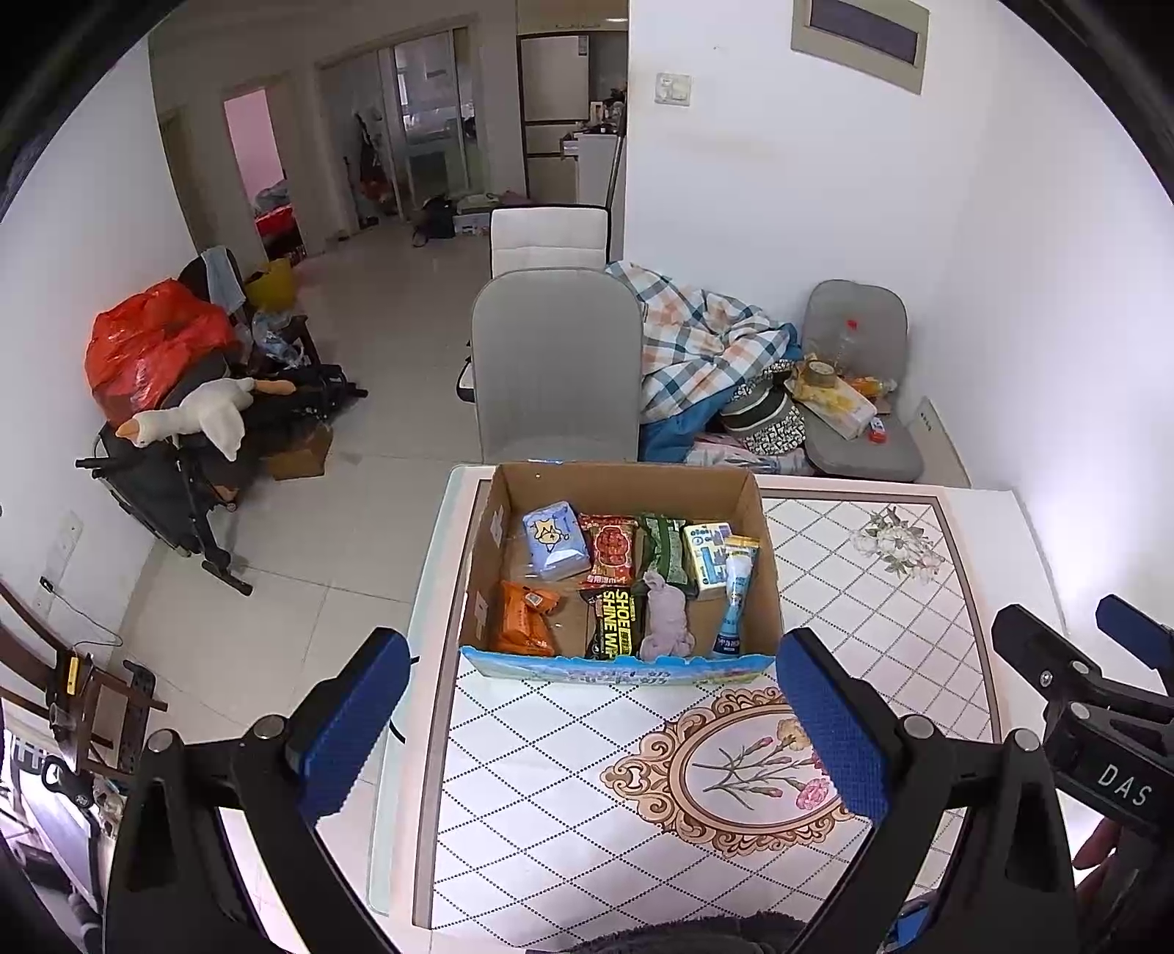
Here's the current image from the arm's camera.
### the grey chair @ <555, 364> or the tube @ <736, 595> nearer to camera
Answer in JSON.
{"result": "tube"}

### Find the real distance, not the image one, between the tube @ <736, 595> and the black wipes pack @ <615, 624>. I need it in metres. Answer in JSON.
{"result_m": 0.149}

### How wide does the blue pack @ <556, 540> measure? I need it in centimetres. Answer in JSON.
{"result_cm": 7.5}

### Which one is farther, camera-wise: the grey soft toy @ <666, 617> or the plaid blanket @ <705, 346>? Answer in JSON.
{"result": "plaid blanket"}

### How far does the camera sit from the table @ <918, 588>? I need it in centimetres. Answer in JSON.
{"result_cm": 56.7}

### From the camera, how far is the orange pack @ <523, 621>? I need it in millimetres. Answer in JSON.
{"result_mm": 501}

